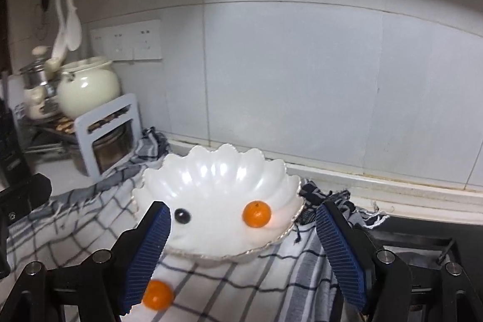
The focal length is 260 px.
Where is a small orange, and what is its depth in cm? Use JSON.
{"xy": [256, 215], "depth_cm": 40.2}
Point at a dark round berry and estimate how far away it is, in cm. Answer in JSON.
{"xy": [182, 215], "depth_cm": 40.9}
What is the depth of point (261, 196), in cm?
48.1
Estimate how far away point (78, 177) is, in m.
0.538
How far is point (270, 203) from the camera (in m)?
0.459
